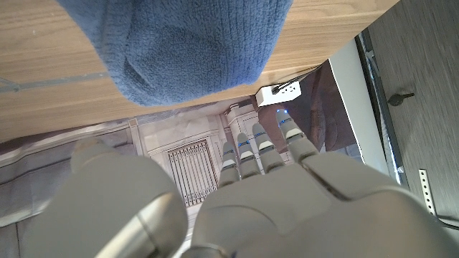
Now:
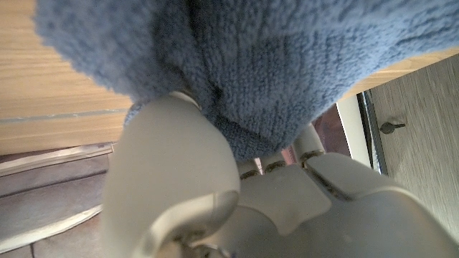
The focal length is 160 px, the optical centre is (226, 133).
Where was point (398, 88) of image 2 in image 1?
[405, 56]
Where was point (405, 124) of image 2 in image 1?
[414, 93]
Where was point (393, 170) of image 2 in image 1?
[403, 142]
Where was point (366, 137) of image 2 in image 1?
[374, 112]
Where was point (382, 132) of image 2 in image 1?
[391, 104]
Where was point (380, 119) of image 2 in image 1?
[388, 91]
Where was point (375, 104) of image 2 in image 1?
[382, 77]
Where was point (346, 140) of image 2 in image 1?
[343, 103]
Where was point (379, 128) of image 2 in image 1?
[387, 101]
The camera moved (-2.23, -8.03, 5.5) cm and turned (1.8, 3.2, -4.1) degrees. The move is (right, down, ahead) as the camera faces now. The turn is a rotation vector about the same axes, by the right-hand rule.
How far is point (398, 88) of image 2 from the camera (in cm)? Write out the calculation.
In image 1: (405, 56)
Lens distortion: small, but non-square pixels can throw off triangulation
Depth ≈ 130.3 cm
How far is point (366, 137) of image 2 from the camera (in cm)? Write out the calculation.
In image 1: (374, 112)
Lens distortion: small
Corrected for the turn = (374, 112) rotated by (-1.8, -3.2, 4.1) degrees = (359, 128)
Disparity in y = 128 − 137 = -9 px, too small to triangulate
Depth ≈ 161.5 cm
